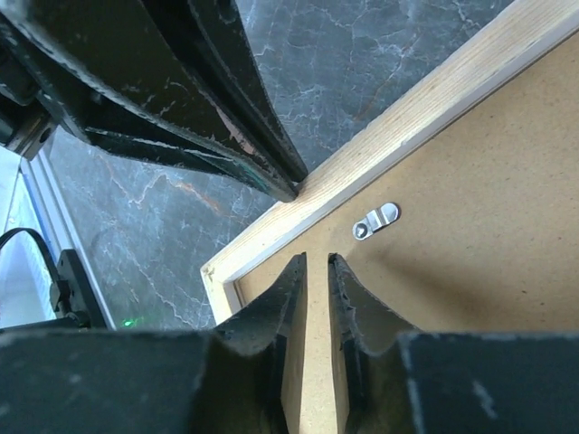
1. Range to the spot at (99, 237)?
~36.9cm
2. How far away from the viewer does the spot at (218, 236) sit?
~24.3cm
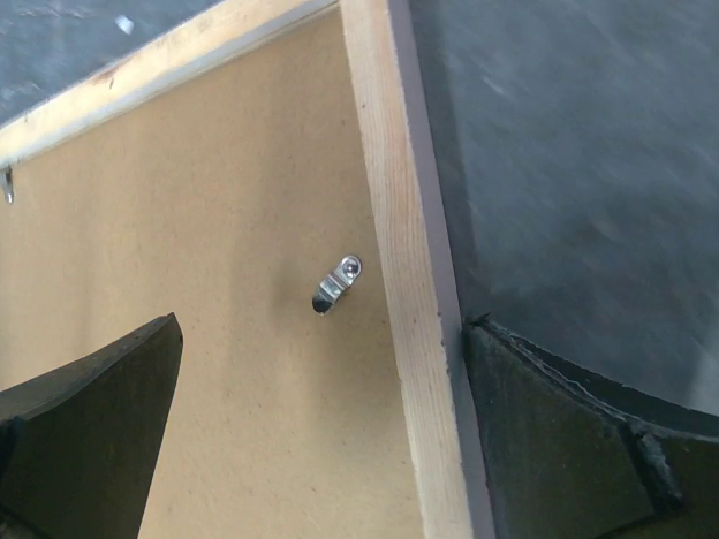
3. Range to the spot at (85, 329)?
~23.6cm
4. How far away from the viewer does the spot at (666, 97) sit?
~13.3cm
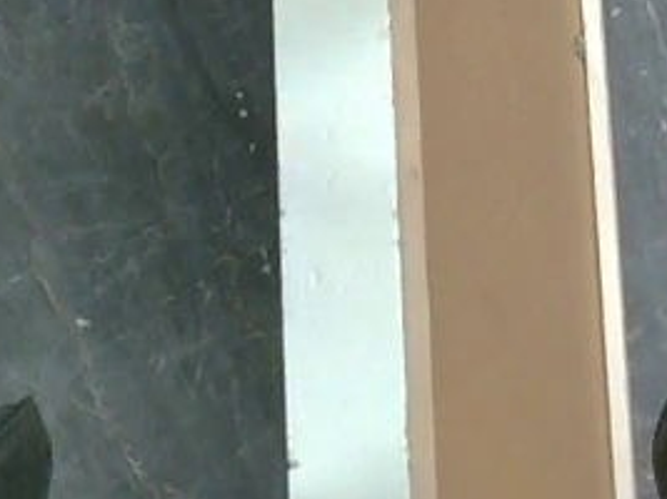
5. Range to the spot at (228, 243)?
~41.3cm
6. How far away from the viewer does the spot at (640, 66) sit?
~52.7cm
